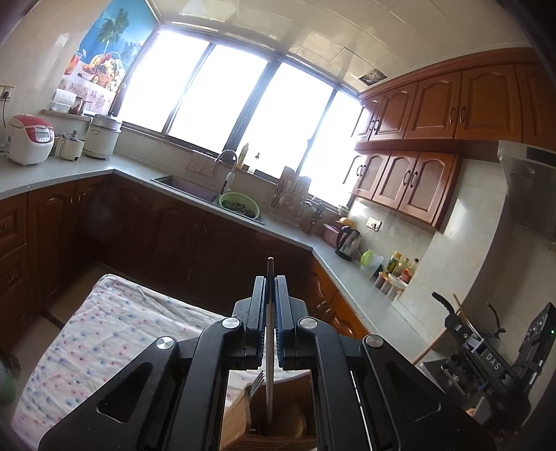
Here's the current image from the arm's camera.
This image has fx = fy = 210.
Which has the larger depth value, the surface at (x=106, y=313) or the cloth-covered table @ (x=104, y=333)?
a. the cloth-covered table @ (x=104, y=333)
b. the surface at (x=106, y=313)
b
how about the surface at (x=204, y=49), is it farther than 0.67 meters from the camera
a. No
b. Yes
b
